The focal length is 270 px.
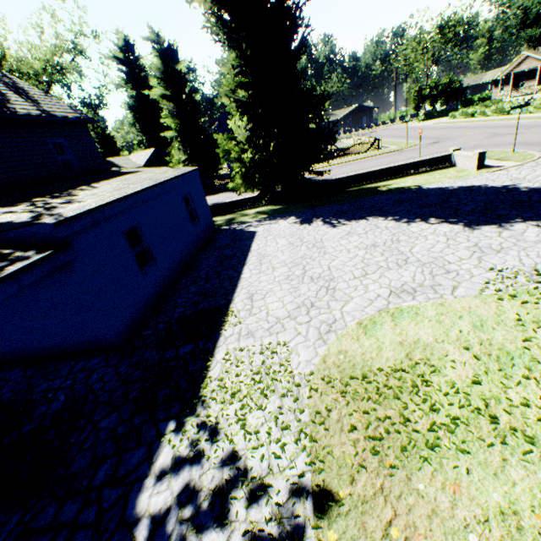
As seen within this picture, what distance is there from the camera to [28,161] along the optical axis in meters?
10.8

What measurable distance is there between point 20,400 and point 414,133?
1838 inches

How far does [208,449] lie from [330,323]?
3.46 meters

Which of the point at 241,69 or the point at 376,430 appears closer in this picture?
the point at 376,430

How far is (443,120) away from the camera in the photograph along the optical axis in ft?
155

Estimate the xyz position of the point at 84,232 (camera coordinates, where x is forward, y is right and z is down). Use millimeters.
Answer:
(6723, -4611, -956)

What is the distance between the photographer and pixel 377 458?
11.8 feet

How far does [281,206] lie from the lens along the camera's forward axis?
1736 centimetres

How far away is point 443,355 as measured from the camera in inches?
189

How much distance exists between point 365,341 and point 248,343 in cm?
255

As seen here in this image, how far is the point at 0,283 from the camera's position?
4.69m

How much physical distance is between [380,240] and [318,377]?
250 inches

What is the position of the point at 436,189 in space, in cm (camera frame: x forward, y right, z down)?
(1330, 817, -397)

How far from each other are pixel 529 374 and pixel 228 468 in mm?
4751

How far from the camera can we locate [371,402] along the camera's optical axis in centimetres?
431

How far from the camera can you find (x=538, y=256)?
6727 millimetres

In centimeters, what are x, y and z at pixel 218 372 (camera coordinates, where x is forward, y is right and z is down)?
(564, -108, 212)

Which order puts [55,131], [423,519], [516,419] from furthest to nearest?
1. [55,131]
2. [516,419]
3. [423,519]

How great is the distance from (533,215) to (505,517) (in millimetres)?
9469

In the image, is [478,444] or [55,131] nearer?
[478,444]

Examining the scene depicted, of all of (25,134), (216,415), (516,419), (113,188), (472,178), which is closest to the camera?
(516,419)

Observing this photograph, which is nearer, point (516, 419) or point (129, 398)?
point (516, 419)

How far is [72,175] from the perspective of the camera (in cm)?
1274
